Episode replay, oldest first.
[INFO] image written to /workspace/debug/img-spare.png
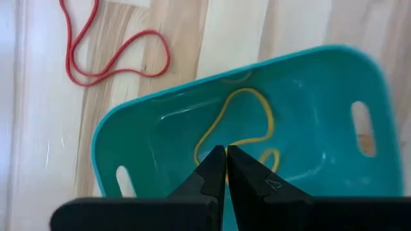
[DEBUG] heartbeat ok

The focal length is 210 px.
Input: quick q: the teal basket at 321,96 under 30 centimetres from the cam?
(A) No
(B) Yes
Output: B
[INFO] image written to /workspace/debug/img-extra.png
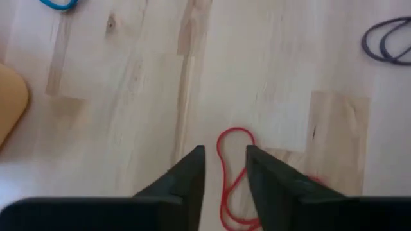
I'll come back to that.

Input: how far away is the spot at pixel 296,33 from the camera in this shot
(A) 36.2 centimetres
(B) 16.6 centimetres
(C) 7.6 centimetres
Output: B
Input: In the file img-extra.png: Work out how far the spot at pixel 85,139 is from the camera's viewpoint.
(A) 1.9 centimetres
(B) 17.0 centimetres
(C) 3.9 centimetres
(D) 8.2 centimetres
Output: B
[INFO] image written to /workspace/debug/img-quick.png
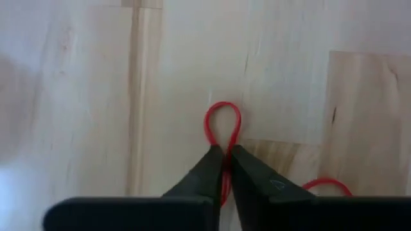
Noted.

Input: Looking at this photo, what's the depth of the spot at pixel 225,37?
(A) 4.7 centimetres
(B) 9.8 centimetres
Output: B
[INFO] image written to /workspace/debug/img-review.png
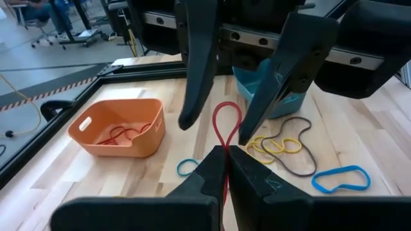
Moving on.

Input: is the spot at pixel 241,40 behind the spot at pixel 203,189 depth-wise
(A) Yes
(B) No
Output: A
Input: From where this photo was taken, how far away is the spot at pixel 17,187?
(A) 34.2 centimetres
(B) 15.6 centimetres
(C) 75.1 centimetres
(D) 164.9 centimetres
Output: A
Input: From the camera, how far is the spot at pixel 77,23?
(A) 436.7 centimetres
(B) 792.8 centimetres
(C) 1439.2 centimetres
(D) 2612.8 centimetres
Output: A
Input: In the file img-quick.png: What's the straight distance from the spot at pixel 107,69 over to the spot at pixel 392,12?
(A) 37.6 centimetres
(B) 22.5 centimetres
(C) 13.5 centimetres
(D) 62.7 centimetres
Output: C
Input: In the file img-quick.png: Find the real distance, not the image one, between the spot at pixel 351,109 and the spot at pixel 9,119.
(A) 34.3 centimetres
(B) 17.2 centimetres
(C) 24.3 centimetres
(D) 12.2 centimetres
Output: B
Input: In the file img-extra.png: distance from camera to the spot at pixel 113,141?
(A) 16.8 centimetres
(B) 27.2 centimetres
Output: A
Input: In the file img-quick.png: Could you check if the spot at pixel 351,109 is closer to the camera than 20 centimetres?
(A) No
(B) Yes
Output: B
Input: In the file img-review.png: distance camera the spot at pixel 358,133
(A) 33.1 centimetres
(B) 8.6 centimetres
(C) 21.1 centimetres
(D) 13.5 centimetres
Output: A
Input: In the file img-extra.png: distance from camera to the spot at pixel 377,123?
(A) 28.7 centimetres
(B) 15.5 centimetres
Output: B
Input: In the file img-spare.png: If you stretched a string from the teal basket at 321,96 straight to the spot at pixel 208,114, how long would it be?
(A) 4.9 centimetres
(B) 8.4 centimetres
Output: B
